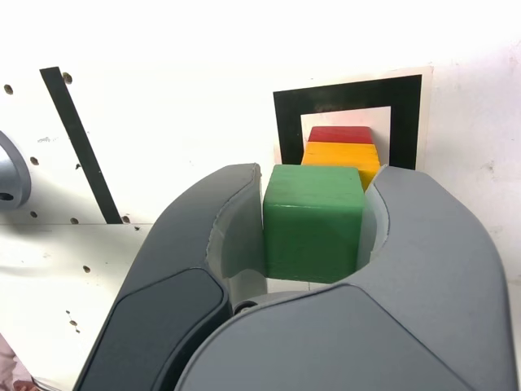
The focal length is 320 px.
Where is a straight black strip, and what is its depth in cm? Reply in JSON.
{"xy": [51, 75], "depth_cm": 25.9}
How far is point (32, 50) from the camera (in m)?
0.252
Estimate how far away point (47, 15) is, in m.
0.237
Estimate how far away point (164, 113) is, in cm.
25.3
